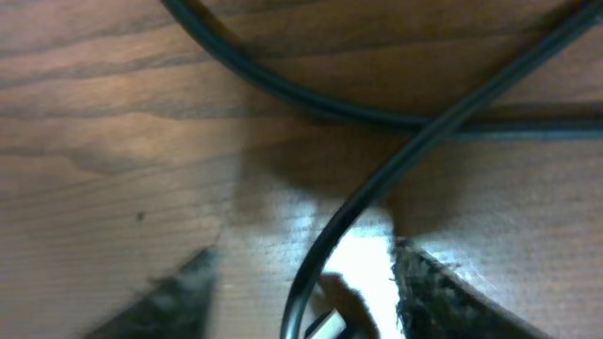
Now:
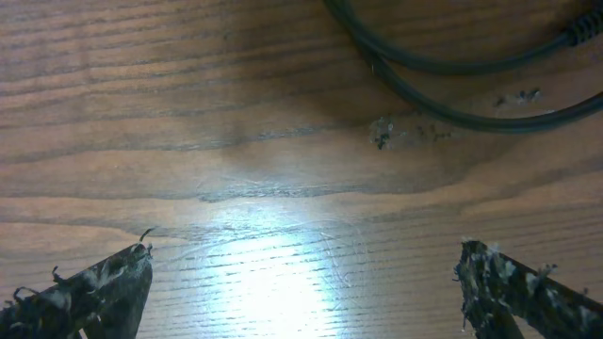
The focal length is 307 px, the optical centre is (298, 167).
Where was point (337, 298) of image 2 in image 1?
out of view
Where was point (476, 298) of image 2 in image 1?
on the gripper
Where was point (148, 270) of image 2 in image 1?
on the gripper
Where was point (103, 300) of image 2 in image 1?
on the gripper
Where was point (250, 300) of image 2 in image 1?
out of view
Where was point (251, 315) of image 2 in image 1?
out of view
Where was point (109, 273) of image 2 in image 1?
on the gripper
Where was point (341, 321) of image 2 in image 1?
out of view
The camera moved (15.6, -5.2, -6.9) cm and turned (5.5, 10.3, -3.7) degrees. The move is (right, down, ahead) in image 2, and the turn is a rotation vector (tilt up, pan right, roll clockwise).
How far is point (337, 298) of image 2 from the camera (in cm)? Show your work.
Match in image 1: out of view, so can't triangulate
Estimated depth ≈ 16.0 cm
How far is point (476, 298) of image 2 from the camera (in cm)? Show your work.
Match in image 1: it moves with the camera, so can't triangulate
Estimated depth ≈ 8.7 cm
